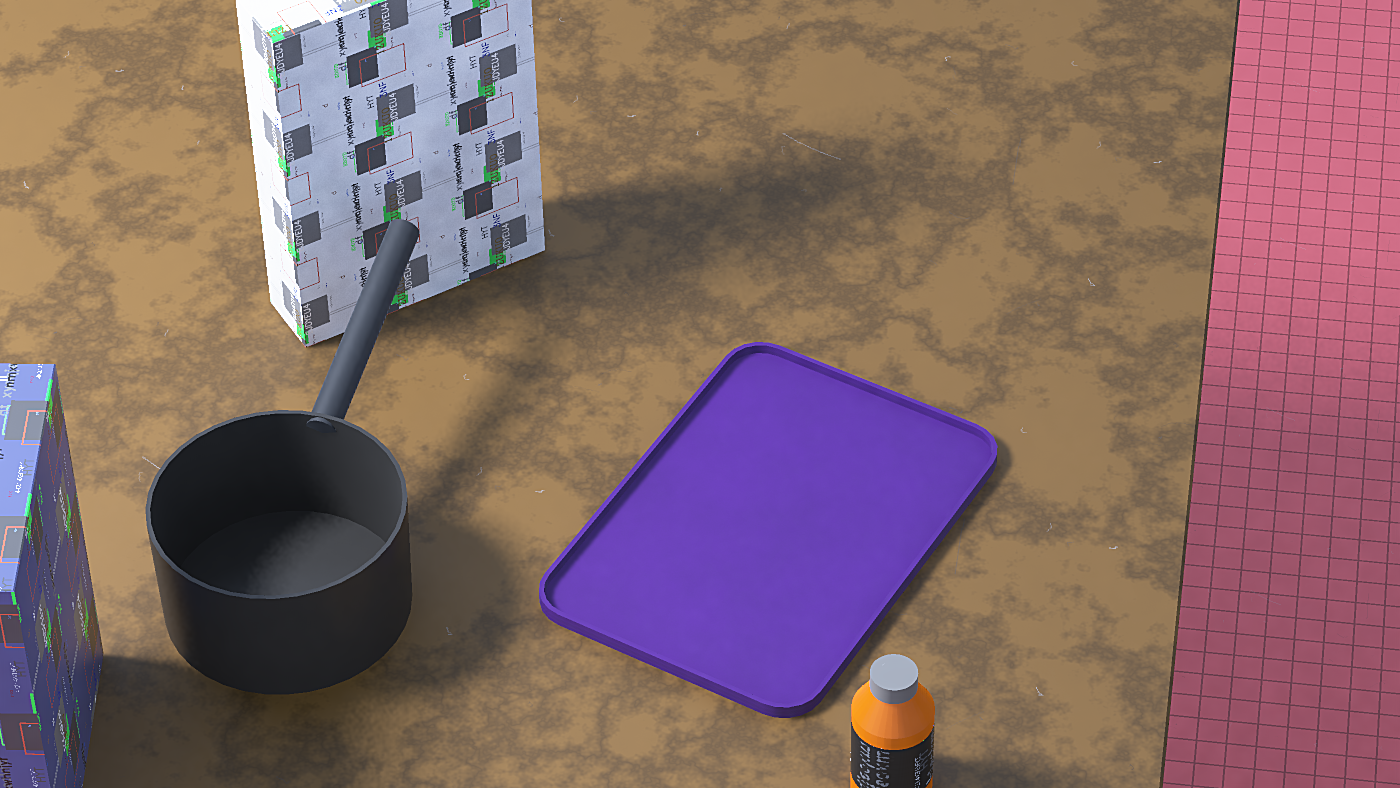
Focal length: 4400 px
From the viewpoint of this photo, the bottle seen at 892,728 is 2.73 m away.
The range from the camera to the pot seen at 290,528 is 2.97 m.
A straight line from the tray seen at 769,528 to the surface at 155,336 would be 0.47 m long.
